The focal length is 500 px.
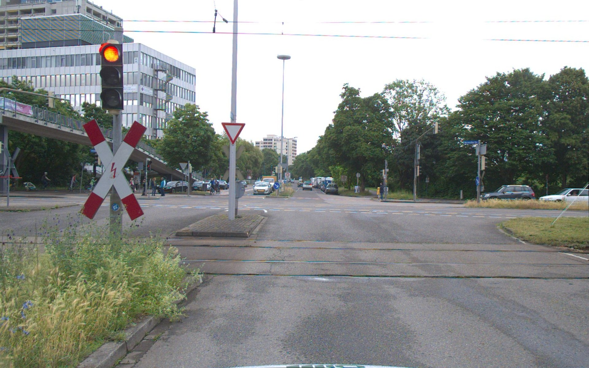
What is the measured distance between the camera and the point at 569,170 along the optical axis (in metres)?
52.7

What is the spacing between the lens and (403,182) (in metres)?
70.0

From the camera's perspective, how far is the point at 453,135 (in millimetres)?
58037

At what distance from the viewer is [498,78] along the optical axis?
55.4 m

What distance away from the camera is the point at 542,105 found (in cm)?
5313

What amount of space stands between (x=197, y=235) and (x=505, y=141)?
45.3 metres

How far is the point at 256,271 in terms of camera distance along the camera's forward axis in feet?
27.6

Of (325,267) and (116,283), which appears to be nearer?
(116,283)

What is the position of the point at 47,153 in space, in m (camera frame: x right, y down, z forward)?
(-30.36, -3.13, 59.60)

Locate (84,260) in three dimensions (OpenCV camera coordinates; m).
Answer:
(-2.51, 0.88, 5.78)

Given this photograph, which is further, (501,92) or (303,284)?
(501,92)

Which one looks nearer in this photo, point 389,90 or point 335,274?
point 335,274

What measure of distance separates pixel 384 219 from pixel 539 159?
3859cm

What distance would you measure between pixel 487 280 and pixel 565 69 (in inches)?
2145

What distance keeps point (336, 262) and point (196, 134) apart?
1689 inches

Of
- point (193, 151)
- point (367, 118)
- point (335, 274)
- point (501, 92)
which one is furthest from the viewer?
point (367, 118)

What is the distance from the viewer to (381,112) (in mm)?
66864

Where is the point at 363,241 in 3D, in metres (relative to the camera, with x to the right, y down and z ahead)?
(1.74, 1.56, 13.34)

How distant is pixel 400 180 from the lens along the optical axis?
70235 mm

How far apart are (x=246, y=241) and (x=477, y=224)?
9.36 metres

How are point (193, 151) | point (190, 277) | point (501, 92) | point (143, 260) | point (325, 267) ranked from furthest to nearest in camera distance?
point (501, 92) > point (193, 151) > point (325, 267) > point (190, 277) > point (143, 260)

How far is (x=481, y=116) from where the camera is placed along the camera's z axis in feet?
172

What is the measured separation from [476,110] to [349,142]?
17276 millimetres
